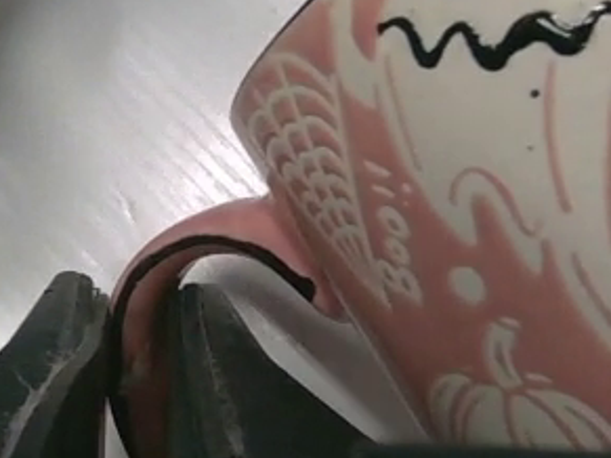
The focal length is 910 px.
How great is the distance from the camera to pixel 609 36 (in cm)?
8.2

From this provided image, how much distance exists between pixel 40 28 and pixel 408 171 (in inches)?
4.09

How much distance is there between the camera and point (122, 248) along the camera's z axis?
0.16 metres

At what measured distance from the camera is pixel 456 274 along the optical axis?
0.09m

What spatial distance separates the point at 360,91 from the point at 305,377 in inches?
2.99

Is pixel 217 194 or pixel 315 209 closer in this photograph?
pixel 315 209

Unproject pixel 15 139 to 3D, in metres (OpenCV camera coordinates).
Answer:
(-0.055, -0.017, 0.166)

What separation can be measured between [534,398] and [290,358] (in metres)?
0.07

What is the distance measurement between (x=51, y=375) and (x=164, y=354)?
4.2 cm

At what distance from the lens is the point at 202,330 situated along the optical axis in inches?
4.67

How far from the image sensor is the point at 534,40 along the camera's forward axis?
0.09 m

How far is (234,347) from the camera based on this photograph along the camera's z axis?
0.366 feet

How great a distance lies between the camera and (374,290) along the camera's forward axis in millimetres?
103

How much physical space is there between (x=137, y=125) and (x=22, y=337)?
65mm

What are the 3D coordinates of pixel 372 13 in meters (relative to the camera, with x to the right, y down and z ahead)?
(0.006, -0.022, 0.092)

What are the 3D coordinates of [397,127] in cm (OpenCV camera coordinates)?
(0.9, -1.0, 9.3)

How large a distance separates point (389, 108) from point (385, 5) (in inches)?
0.40

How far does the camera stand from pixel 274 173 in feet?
0.37

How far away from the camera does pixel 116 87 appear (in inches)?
6.63
